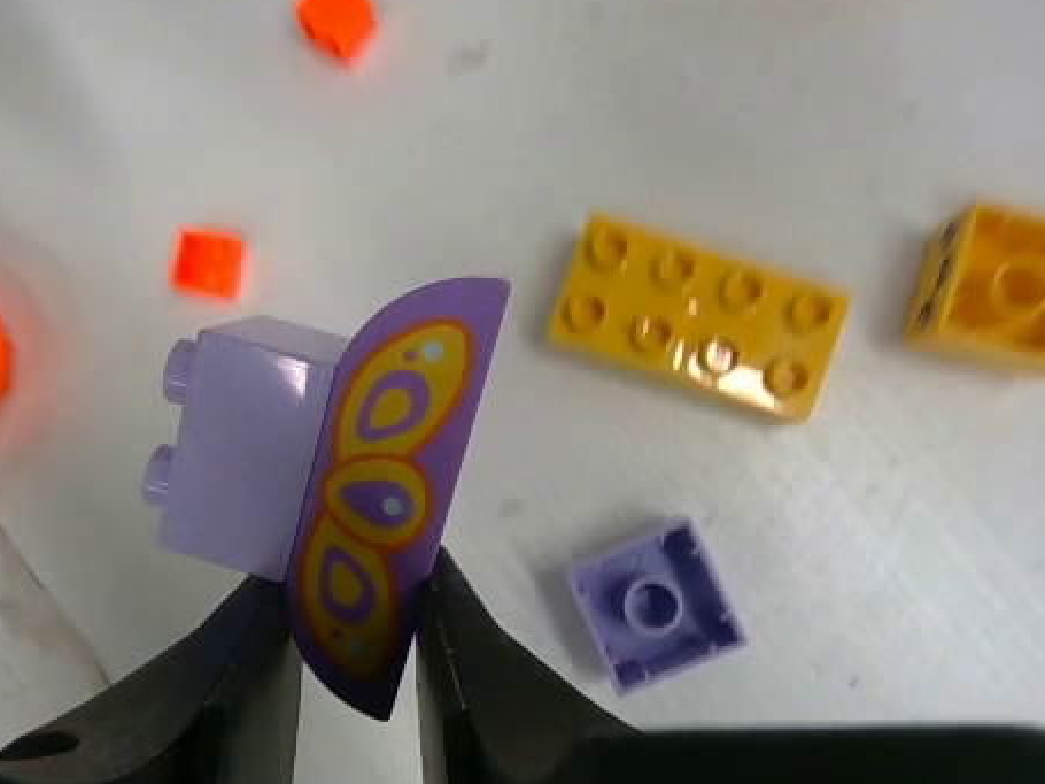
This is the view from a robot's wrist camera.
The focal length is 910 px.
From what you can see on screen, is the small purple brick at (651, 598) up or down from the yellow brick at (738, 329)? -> Down.
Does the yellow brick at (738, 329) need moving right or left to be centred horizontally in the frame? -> Left.
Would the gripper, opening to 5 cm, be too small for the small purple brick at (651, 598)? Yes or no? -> No.
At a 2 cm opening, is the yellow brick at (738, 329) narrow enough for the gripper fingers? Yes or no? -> No.
